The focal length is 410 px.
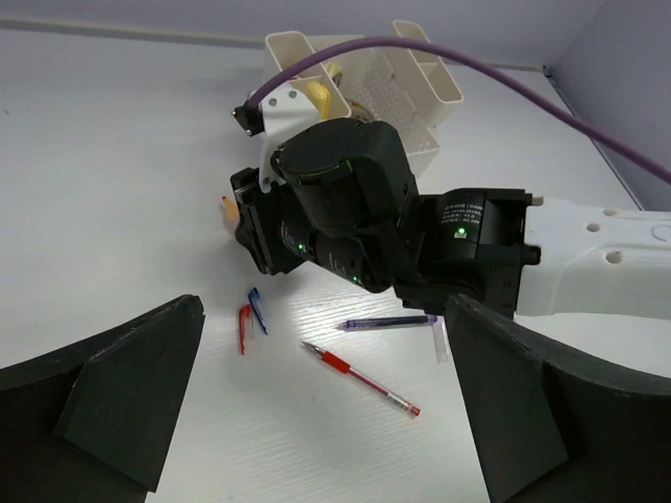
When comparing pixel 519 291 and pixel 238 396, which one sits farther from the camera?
pixel 238 396

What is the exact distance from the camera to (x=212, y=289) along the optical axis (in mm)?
408

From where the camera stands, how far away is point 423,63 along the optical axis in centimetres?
48.8

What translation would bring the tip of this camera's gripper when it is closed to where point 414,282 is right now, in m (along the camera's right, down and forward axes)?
(0.055, 0.000, 0.114)

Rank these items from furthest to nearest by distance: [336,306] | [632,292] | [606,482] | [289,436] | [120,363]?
[336,306] > [289,436] > [632,292] > [120,363] > [606,482]

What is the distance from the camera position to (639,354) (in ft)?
1.804

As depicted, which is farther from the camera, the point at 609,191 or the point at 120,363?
the point at 609,191

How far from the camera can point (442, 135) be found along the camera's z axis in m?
0.647

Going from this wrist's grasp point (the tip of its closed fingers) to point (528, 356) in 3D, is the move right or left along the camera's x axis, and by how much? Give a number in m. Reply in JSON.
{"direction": "right", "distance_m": 0.046}

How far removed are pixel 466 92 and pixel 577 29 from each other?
33.4cm

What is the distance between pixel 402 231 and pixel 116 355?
180 millimetres

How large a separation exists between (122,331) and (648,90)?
955mm

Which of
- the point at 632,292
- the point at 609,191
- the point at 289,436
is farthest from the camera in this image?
the point at 609,191

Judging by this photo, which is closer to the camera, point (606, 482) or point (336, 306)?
point (606, 482)

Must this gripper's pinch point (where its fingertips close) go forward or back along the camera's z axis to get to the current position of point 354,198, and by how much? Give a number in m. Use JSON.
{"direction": "forward", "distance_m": 0.087}

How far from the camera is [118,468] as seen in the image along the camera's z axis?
0.096m

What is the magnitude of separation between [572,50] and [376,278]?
88.2 centimetres

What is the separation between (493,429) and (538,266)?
0.495 feet

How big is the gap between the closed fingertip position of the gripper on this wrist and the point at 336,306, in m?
0.295

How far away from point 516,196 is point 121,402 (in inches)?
9.48

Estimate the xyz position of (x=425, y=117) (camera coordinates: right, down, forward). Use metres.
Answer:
(0.101, -0.163, 0.477)

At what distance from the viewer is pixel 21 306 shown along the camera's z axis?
348 mm

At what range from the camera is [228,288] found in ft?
1.357

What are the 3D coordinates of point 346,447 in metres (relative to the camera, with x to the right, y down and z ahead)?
(0.007, 0.175, 0.375)

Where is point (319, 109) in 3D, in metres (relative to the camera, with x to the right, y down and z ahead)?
(-0.018, -0.136, 0.378)

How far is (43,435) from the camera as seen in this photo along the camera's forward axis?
7.2cm

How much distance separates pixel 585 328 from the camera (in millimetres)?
542
